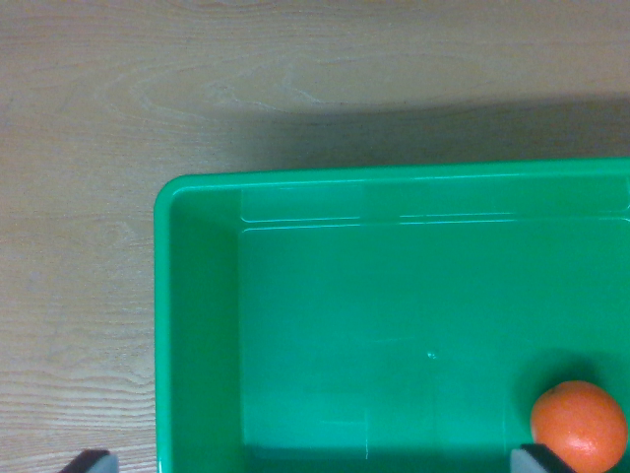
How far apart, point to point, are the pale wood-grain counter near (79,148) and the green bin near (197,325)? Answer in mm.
222 millimetres
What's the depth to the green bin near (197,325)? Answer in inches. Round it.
18 inches
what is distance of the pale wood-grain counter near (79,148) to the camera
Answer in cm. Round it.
56 centimetres
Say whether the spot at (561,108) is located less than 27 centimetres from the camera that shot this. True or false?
false
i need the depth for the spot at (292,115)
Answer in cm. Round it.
54 centimetres
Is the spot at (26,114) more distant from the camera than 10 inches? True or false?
true
